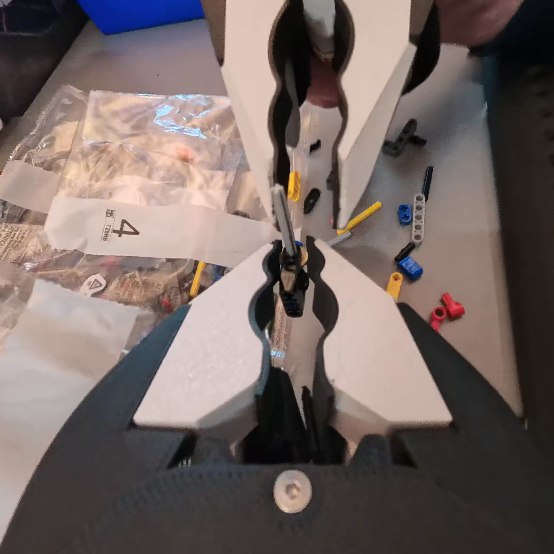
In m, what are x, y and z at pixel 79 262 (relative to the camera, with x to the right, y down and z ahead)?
(-0.133, -0.010, 0.219)

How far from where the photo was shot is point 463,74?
0.26 m

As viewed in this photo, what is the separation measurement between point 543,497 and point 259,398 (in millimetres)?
54

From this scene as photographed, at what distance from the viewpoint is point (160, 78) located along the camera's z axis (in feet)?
1.20

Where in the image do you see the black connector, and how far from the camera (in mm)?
(291, 286), 127 mm

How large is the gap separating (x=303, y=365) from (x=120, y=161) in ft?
0.72

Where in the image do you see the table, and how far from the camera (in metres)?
(150, 66), 0.381 metres

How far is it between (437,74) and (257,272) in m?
0.28

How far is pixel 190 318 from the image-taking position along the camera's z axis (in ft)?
0.30

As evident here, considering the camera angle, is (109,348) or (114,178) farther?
(114,178)

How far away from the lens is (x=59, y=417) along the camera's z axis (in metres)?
0.11

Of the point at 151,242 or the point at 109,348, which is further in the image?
the point at 151,242

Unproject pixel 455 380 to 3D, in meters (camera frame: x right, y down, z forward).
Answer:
(0.041, 0.024, 0.069)

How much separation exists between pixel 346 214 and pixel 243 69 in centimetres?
6.6

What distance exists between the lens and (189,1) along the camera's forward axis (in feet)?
1.26

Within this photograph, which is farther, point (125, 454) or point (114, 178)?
point (114, 178)

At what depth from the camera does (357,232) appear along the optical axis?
22.4 cm

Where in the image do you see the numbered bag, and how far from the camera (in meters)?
[150,193], 0.252 meters

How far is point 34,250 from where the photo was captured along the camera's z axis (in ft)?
0.73

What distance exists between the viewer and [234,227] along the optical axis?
218 millimetres

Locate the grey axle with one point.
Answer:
(284,215)
